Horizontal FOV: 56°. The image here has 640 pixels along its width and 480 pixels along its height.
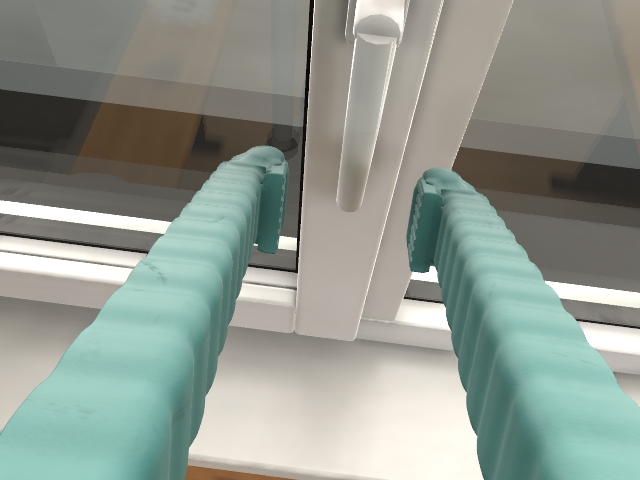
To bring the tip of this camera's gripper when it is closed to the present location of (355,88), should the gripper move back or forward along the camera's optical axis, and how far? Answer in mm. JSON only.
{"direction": "back", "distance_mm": 32}

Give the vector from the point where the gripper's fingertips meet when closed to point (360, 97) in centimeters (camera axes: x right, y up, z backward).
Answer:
(0.4, 4.8, 3.1)

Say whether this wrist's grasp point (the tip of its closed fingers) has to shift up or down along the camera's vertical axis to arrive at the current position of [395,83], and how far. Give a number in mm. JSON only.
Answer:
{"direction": "up", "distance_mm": 68}

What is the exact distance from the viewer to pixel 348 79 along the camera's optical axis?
32.9 cm

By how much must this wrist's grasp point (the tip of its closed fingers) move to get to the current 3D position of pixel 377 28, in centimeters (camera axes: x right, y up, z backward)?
(0.9, 7.0, 5.5)

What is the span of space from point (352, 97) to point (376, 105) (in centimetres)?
1.2

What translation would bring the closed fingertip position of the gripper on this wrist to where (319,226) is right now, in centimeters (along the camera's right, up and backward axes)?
(-1.5, -0.7, -14.4)

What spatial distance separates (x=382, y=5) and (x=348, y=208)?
12.7 centimetres

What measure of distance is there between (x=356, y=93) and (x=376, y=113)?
0.049ft

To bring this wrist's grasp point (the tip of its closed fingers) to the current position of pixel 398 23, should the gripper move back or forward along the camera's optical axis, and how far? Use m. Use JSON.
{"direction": "back", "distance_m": 0.056}

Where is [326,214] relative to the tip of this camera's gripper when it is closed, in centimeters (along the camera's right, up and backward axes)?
(-1.0, 0.2, -13.0)

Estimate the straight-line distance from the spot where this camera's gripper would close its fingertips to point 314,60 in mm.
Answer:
83

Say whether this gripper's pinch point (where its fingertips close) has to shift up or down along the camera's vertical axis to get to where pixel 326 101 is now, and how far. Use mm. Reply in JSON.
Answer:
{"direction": "up", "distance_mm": 62}

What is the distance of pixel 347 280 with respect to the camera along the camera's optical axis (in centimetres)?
50.6

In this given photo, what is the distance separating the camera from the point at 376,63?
25.5 centimetres

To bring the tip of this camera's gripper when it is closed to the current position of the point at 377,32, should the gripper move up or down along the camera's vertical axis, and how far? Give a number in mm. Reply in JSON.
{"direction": "up", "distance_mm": 69}

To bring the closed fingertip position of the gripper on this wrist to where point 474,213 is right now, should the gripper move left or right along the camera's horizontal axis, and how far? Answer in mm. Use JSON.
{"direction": "right", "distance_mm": 49}

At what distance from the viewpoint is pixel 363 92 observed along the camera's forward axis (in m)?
0.269

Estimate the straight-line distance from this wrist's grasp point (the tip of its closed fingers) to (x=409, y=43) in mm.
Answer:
88

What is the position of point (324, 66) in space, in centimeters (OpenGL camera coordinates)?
(0.2, 9.3, -32.3)
